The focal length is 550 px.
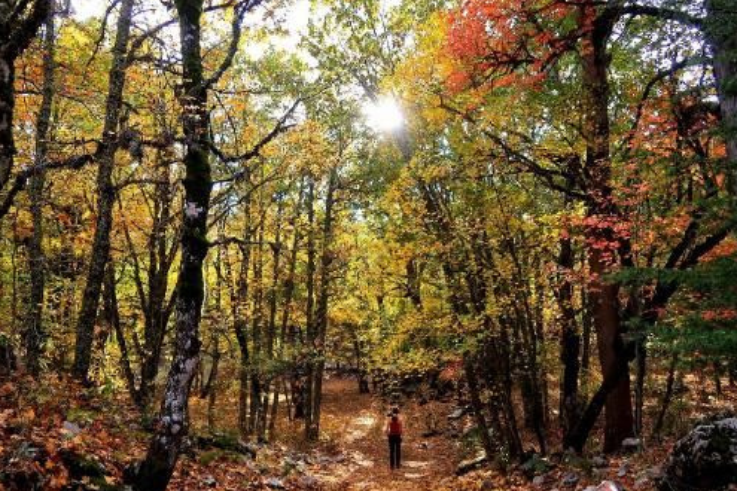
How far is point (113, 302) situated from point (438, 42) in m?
12.3

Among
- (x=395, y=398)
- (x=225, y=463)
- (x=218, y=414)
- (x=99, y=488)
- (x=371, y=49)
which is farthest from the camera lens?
(x=395, y=398)

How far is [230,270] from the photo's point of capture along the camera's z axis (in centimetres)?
1977

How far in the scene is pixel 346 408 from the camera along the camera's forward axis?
30.9 meters

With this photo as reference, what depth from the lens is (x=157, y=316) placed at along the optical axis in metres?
14.5

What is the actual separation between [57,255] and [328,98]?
10.8 metres

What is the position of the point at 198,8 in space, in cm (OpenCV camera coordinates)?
(-254, -354, 813)

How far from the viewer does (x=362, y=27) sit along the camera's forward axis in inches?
747

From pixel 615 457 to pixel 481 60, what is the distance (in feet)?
28.2

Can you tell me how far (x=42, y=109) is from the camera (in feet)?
34.2

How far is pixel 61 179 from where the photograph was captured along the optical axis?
15178 millimetres

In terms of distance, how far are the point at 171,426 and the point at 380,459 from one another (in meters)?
13.4

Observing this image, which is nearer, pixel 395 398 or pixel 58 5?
pixel 58 5

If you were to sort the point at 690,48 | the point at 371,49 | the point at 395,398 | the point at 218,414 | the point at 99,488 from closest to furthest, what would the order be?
the point at 99,488 → the point at 690,48 → the point at 371,49 → the point at 218,414 → the point at 395,398

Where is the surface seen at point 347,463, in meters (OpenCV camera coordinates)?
(-0.69, 7.15, 17.99)

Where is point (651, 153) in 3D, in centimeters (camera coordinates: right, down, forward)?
(362, -117, 730)

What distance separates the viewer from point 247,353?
20726mm

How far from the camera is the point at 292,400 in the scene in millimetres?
28336

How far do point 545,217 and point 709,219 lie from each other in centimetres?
551

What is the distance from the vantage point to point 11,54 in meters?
6.74

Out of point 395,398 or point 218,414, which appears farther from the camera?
point 395,398

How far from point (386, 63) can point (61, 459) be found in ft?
51.2

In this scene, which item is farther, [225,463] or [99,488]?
[225,463]
